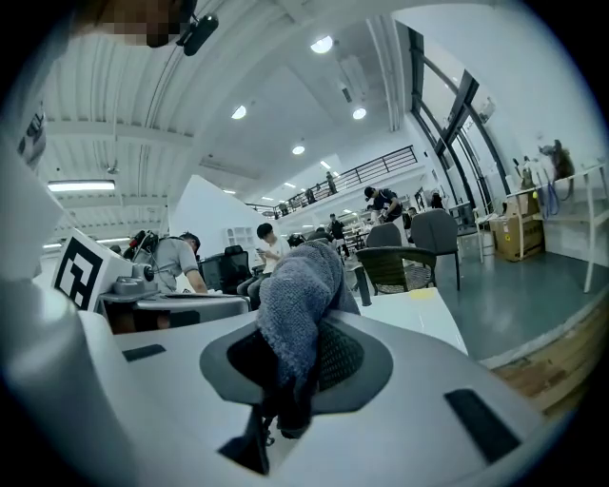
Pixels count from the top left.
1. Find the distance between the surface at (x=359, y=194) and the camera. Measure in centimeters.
It's roughly 560.1 cm from the lens.
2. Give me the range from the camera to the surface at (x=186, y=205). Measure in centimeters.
It's about 289.8 cm away.
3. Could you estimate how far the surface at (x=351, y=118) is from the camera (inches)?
Close to 166.3 in.
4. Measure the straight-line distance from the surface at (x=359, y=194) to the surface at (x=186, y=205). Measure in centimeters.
Around 592.7 cm.
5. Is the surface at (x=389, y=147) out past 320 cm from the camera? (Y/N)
Y
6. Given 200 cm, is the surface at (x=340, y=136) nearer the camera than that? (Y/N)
N
